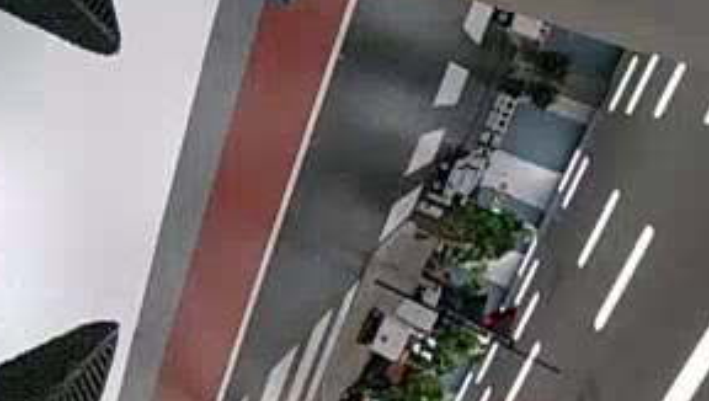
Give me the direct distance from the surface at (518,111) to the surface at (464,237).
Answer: around 23.1 feet
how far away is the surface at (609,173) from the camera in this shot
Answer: around 29.9 feet
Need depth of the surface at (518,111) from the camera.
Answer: around 48.3 feet
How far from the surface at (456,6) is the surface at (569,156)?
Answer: around 33.6 feet
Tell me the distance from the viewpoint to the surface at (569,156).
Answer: around 47.3 feet
